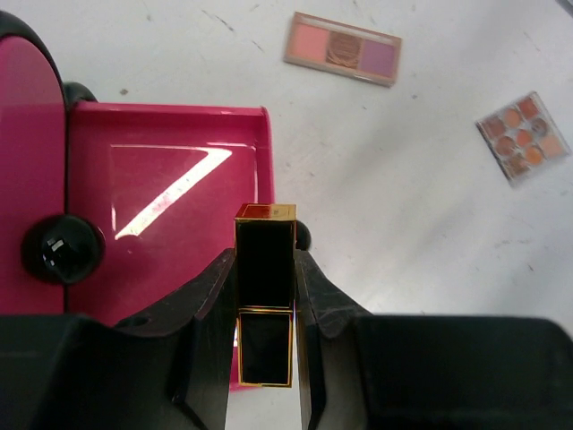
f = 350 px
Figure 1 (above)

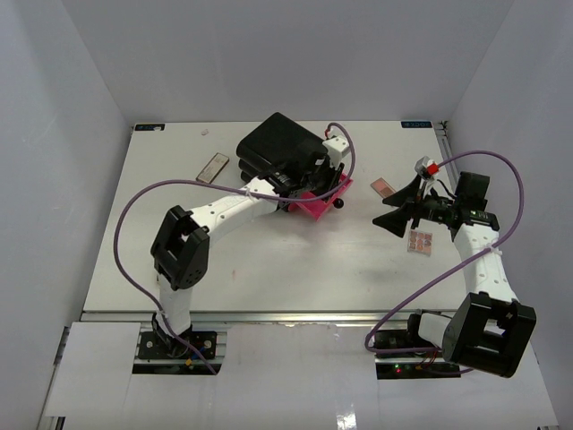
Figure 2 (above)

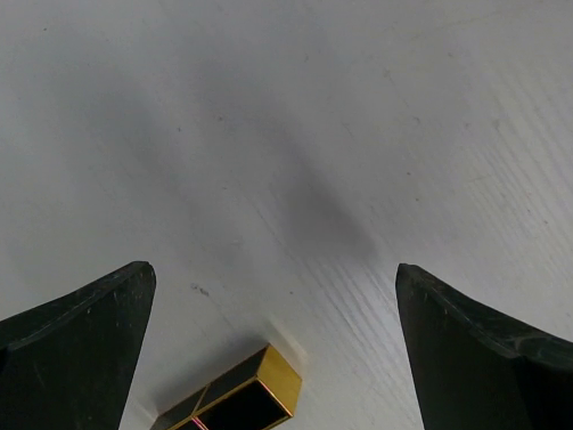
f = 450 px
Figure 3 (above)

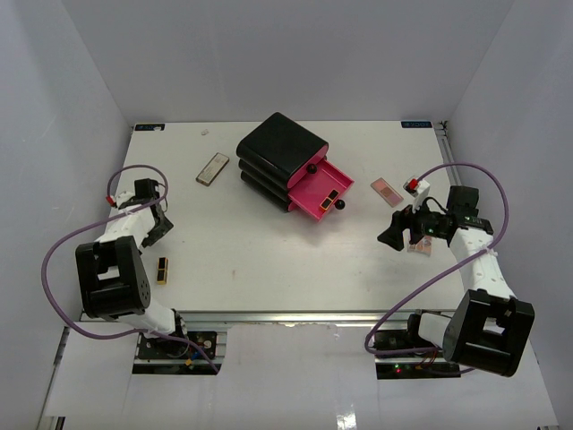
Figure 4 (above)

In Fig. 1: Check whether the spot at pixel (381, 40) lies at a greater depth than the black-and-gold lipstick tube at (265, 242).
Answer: Yes.
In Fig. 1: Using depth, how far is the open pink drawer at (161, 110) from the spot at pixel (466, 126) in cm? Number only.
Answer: 28
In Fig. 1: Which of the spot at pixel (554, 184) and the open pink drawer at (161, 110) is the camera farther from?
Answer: spot at pixel (554, 184)
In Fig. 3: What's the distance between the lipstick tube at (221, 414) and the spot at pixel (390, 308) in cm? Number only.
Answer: 8
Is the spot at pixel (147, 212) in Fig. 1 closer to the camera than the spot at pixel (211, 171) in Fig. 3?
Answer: No.
